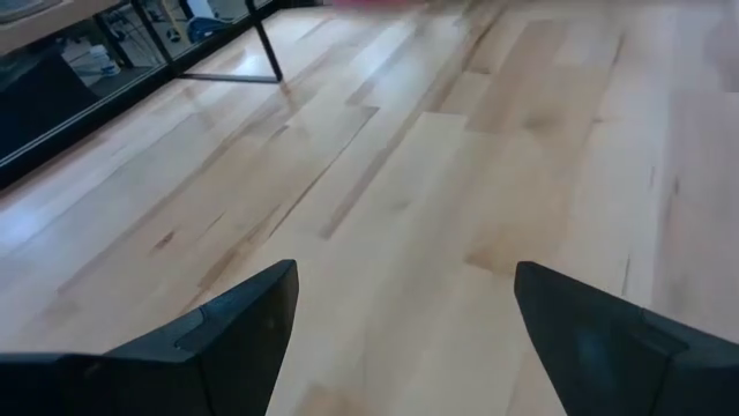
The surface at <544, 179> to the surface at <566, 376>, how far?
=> 188 millimeters
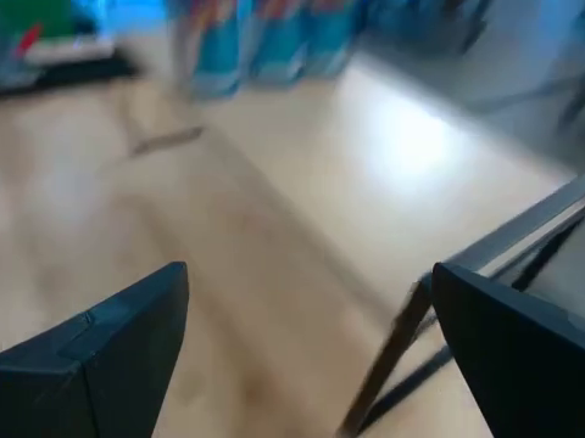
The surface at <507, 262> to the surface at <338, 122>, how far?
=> 411 millimeters
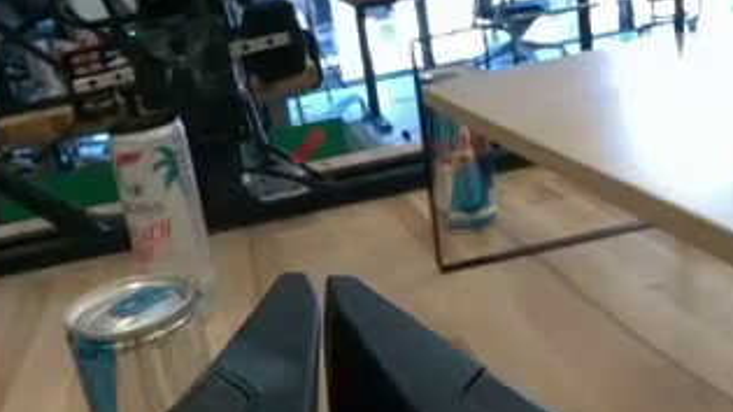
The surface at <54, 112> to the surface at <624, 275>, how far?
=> 1519 millimeters
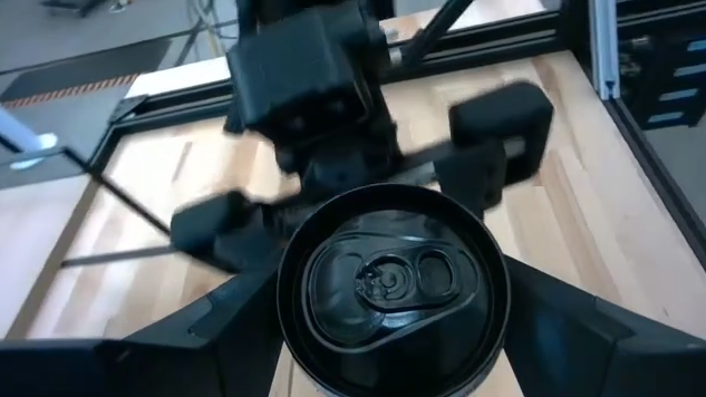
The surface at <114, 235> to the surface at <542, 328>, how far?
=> 556 millimeters
